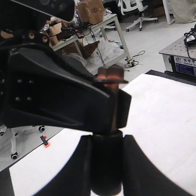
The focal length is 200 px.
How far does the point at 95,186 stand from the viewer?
10.3cm

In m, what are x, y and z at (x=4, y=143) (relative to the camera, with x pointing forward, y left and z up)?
(2.237, 1.005, -0.487)

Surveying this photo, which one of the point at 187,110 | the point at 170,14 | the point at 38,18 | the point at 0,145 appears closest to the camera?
the point at 38,18

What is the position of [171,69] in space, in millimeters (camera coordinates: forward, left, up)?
(790, -295, 113)

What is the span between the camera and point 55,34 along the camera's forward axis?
2.40 metres

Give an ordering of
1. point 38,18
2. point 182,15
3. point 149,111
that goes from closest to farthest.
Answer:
point 38,18 → point 149,111 → point 182,15

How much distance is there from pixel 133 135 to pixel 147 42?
2.75 metres

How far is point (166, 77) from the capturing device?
750mm

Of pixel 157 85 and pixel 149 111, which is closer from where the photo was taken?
pixel 149 111

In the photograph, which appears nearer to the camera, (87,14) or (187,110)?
(187,110)

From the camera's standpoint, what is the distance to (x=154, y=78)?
0.74 metres

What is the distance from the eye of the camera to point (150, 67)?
2.37 m

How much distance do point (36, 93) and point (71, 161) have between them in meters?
0.06

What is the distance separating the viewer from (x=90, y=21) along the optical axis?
7.796ft

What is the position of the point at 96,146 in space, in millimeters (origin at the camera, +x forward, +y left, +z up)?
(105, 1, -25)

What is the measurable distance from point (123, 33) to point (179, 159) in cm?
371.3

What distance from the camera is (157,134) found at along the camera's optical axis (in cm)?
52.0

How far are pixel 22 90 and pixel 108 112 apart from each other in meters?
0.06

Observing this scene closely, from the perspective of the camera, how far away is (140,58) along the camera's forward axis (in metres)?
2.69

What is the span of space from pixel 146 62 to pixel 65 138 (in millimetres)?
2096

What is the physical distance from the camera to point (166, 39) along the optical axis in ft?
9.25

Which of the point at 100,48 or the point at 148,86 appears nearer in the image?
the point at 148,86

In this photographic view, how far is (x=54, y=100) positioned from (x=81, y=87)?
22mm
